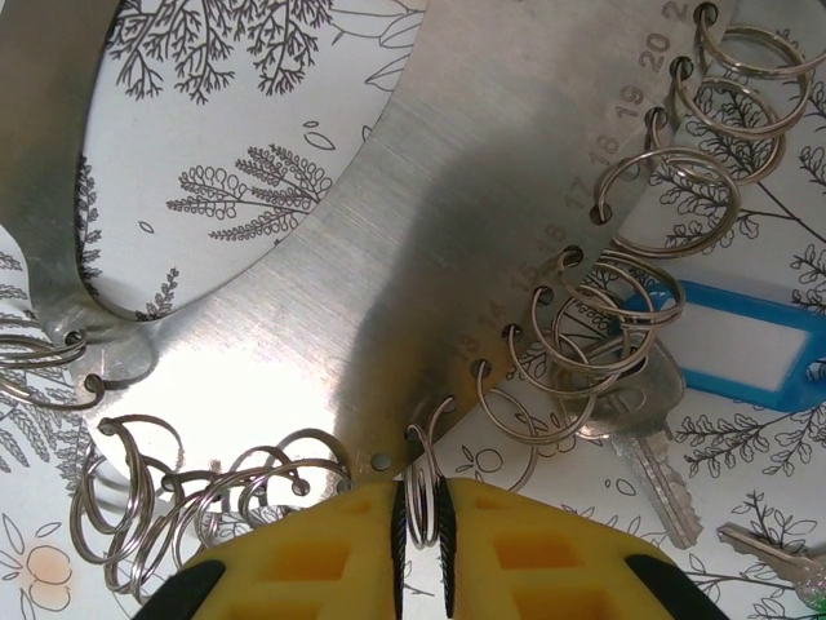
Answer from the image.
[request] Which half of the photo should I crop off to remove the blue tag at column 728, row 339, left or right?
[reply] right
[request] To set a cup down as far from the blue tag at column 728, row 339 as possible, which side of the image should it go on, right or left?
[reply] left
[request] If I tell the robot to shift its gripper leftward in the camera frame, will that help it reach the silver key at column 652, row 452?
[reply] no
